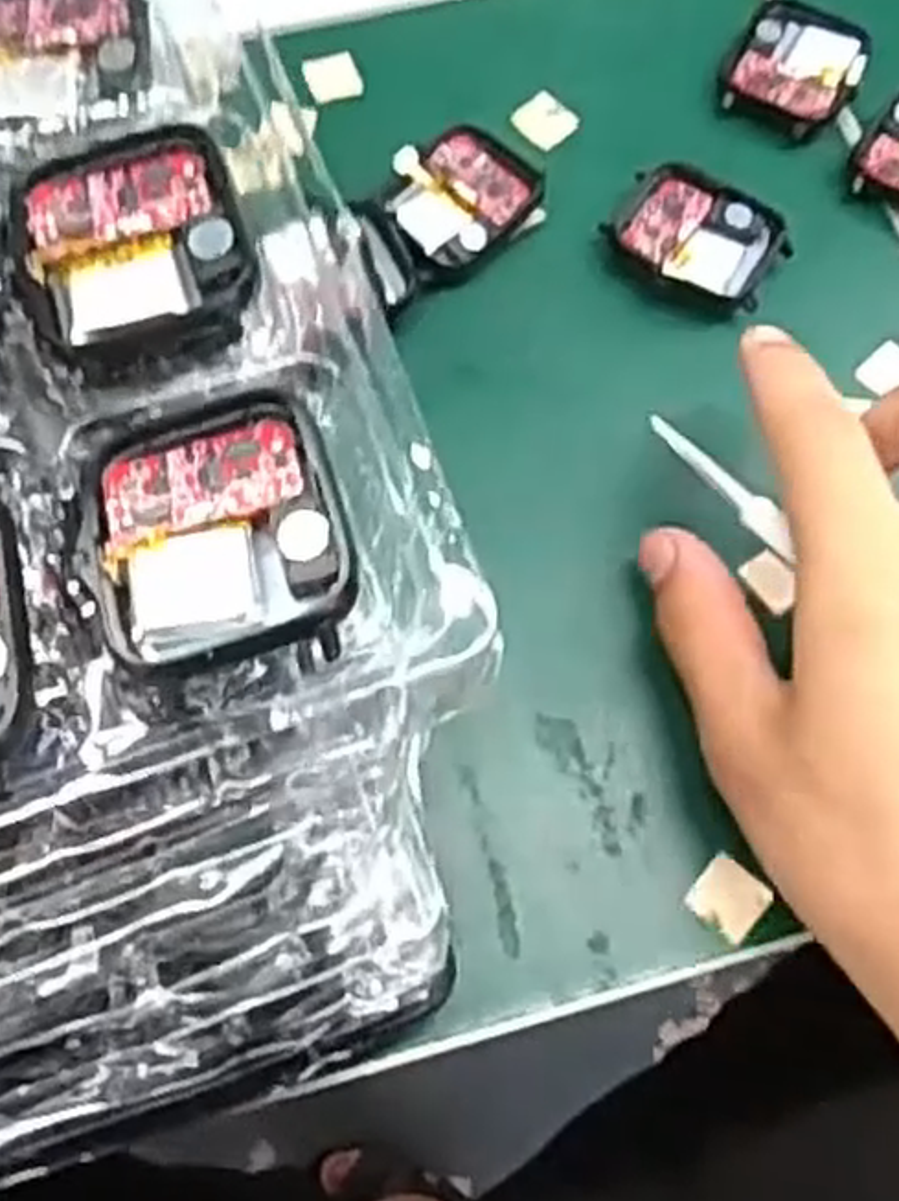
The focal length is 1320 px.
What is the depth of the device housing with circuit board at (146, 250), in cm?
21.9
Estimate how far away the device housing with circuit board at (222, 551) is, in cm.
19.4
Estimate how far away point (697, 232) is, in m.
0.368
